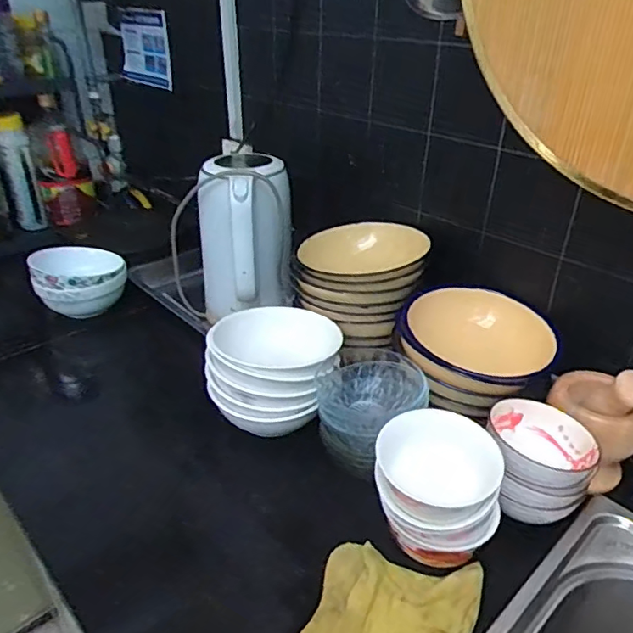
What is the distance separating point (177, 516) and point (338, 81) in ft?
3.582

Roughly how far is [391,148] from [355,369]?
35.6cm

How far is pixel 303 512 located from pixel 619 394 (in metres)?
1.144

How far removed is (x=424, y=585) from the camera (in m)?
0.526

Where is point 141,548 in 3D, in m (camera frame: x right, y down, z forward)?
(-0.426, 0.565, 1.339)

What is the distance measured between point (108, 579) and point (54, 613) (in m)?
0.123

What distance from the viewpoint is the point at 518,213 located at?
2.321 feet

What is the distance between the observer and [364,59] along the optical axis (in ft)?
2.592

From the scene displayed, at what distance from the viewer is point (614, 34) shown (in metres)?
0.431

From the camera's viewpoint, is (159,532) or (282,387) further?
(159,532)

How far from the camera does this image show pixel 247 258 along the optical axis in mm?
800

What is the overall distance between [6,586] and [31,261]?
0.614 meters

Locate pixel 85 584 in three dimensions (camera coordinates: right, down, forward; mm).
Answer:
(-531, 615, 1264)

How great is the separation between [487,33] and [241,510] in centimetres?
128.5

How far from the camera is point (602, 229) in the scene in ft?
2.092

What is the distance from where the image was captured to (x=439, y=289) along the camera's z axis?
73.7cm

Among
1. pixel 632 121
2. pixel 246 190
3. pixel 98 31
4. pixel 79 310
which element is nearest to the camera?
pixel 632 121

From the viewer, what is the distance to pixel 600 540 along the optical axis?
57.6 cm

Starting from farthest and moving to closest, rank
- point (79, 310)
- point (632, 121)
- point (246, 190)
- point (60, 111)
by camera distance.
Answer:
point (60, 111) > point (79, 310) > point (246, 190) > point (632, 121)

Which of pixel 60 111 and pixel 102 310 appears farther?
pixel 60 111

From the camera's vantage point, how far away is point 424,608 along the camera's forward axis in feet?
1.659

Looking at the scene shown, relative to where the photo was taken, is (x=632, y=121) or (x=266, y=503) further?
(x=266, y=503)

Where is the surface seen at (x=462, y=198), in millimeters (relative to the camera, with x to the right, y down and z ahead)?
(202, -162, 756)
